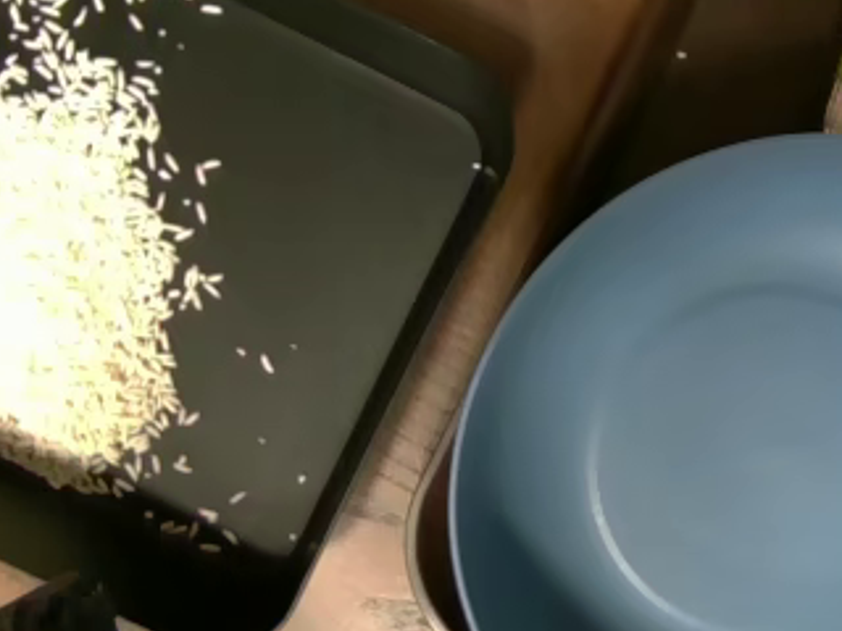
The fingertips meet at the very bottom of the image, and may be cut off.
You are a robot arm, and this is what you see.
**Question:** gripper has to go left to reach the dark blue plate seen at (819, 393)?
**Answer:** No.

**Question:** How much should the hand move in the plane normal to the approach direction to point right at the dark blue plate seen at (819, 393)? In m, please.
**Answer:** 0.101 m right, then 0.072 m down.

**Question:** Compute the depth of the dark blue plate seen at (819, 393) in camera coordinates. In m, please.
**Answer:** Roughly 0.277 m.

